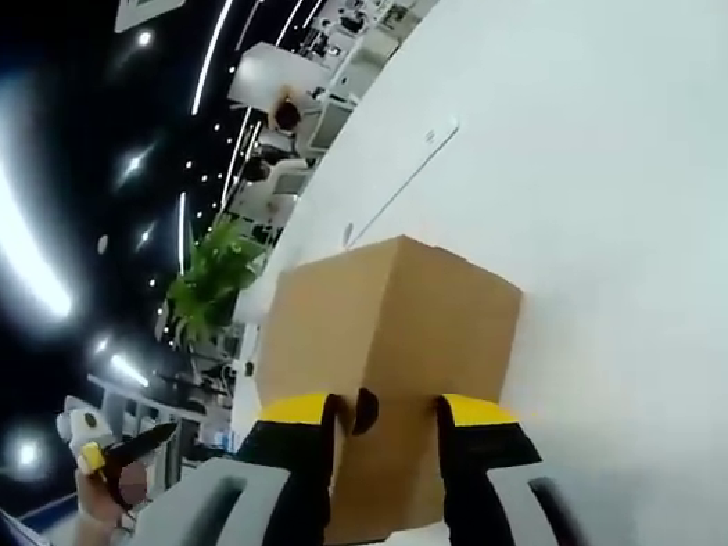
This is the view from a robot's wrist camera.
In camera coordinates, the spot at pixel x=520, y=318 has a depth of 15 centimeters.
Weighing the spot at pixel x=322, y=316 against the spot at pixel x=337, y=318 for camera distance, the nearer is the spot at pixel x=337, y=318.
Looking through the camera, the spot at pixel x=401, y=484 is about 10 centimeters away.
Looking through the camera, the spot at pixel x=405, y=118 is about 42 centimeters away.
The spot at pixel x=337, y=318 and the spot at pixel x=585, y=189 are 16 centimeters apart.
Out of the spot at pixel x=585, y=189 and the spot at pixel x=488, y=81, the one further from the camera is the spot at pixel x=488, y=81.
